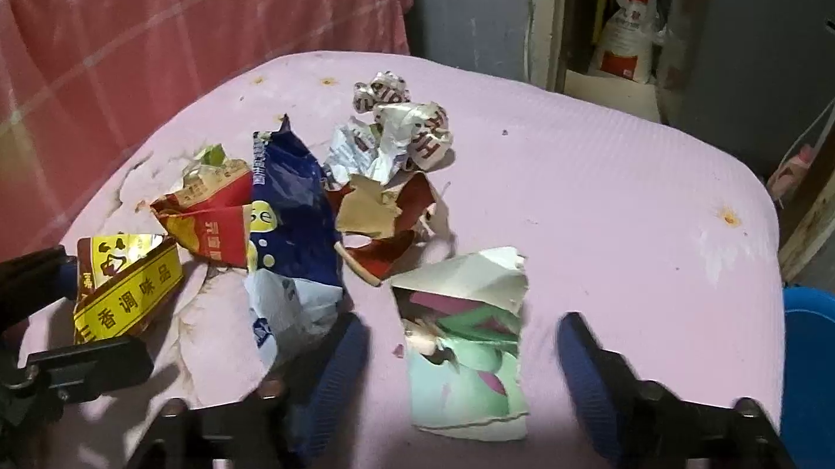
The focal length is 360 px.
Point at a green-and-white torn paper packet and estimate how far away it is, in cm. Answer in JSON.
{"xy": [460, 306], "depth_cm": 10.1}
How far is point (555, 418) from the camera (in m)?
0.093
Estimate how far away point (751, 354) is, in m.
0.096
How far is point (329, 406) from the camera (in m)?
0.080
